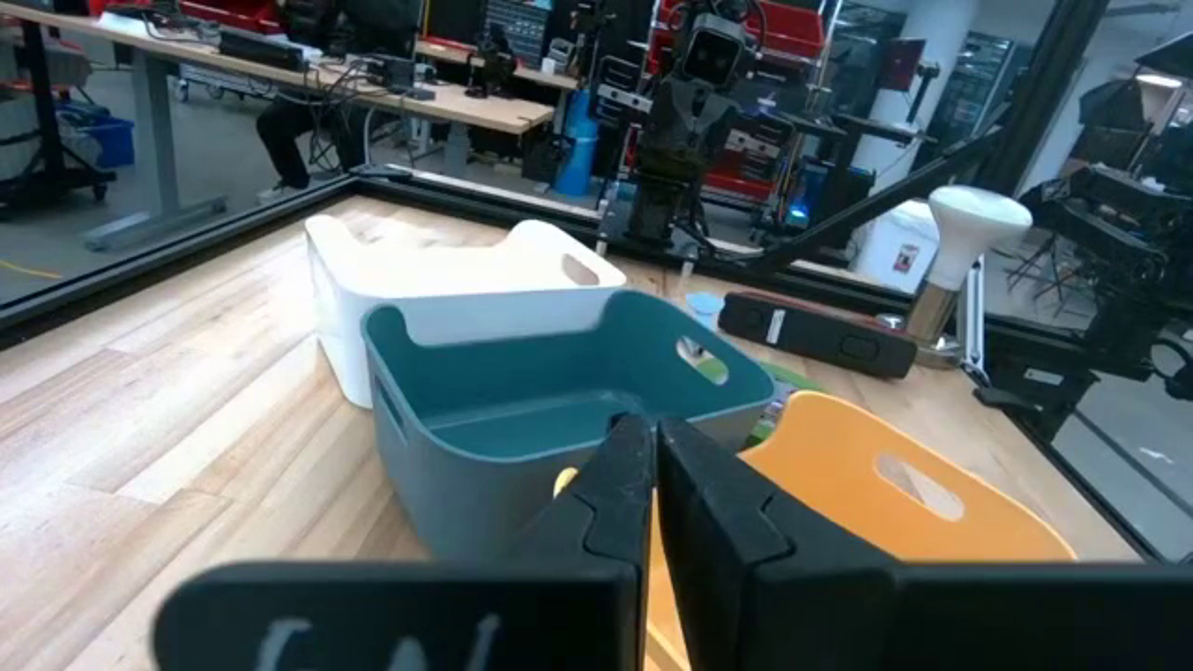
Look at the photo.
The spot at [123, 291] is 0 inches above the tabletop.
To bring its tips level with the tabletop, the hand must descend 7 inches.
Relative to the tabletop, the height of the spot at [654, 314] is 3 inches.
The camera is 9 inches above the tabletop.
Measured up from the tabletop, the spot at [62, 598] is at 0 inches.
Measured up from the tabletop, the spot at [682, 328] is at 3 inches.
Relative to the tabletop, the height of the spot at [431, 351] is 2 inches.
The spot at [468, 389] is 1 inch above the tabletop.
